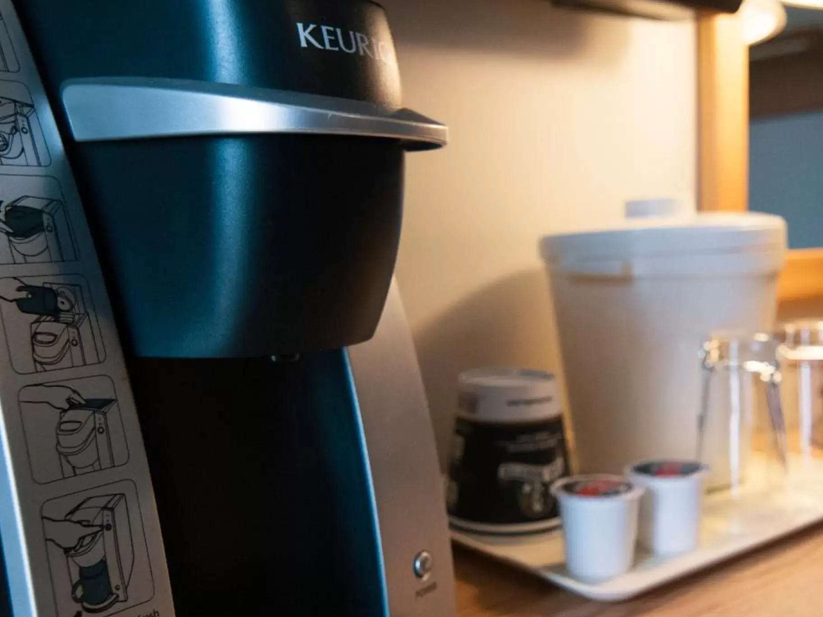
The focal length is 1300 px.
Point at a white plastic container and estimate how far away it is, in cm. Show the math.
Location: (653, 320)
Endpoints: (577, 463), (717, 212)
Size in pixels = √((717 - 577)² + (463 - 212)²) = 287 px
Actual size ≈ 18.5 cm
Depth = focal length · actual size / size in pixels = 1300 · 18.5 / 287 = 83.8 cm
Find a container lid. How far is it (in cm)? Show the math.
Location: (668, 237)
Endpoints: (538, 248), (784, 226)
Size in pixels = √((784 - 538)² + (248 - 226)²) = 247 px
Actual size ≈ 15.5 cm
Depth = focal length · actual size / size in pixels = 1300 · 15.5 / 247 = 81.6 cm
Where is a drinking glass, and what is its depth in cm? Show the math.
Location: (742, 412)
Endpoints: (738, 331), (746, 492)
Size in pixels = √((746 - 738)² + (492 - 331)²) = 161 px
Actual size ≈ 10.6 cm
Depth = focal length · actual size / size in pixels = 1300 · 10.6 / 161 = 85.6 cm
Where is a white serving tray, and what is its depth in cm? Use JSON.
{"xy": [716, 529], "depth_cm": 79.1}
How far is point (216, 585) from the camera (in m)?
0.579
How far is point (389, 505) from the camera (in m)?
0.595
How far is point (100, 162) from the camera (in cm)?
51.1
